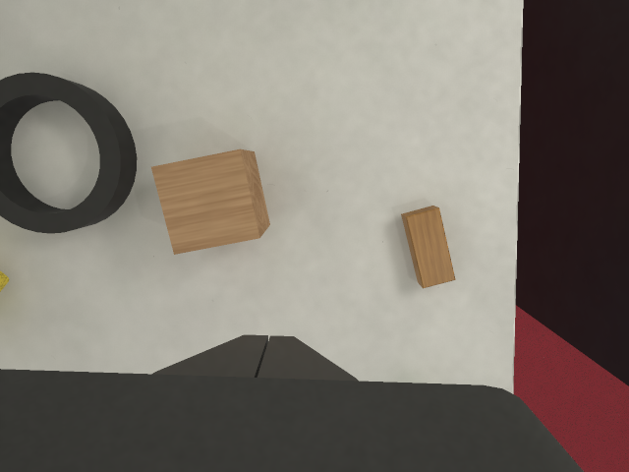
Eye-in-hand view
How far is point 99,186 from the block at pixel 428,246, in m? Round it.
They're about 0.22 metres apart.
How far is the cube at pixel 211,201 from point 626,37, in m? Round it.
They're about 0.65 metres apart.
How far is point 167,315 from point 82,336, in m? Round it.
They're about 0.07 metres apart.
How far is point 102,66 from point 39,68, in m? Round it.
They're about 0.04 metres apart.
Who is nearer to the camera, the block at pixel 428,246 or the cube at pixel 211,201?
That's the cube.
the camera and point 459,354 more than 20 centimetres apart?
Yes.
